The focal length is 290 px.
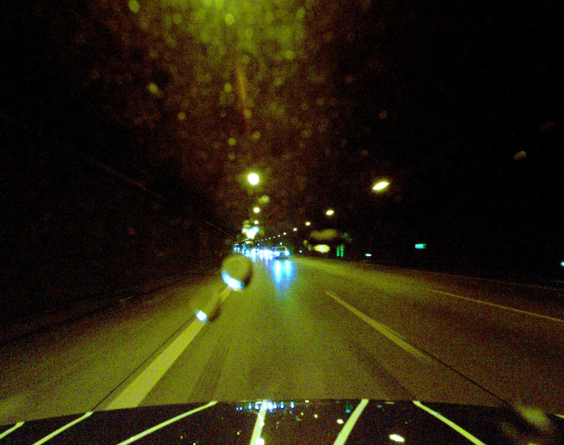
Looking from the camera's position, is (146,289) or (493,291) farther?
(146,289)

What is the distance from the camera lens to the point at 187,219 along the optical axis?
19.9 metres

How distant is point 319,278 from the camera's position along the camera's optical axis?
15772 millimetres

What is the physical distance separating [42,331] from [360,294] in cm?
908

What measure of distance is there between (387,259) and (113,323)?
23.3 metres

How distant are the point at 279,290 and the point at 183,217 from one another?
32.7 feet

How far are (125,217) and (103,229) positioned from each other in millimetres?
1581

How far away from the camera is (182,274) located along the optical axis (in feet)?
60.0

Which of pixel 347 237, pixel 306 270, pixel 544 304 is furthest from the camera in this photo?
pixel 347 237

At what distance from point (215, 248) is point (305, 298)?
23753 mm

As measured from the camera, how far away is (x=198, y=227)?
23.4 metres

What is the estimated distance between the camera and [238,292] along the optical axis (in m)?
11.5

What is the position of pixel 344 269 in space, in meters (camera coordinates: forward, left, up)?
(21.41, -4.57, -3.46)

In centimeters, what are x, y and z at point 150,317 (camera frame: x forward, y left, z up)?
(730, 344, -248)

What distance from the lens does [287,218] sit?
107 ft

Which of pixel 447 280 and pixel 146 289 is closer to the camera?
pixel 146 289

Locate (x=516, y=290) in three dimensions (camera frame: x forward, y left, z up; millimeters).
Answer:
(10566, -8208, -2387)

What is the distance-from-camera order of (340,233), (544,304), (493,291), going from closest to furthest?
(544,304) < (493,291) < (340,233)

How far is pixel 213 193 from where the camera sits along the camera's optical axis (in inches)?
718

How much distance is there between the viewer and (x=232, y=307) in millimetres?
8308

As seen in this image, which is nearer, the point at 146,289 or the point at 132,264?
the point at 132,264

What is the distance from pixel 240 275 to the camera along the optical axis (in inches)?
729

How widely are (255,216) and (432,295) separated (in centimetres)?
2259
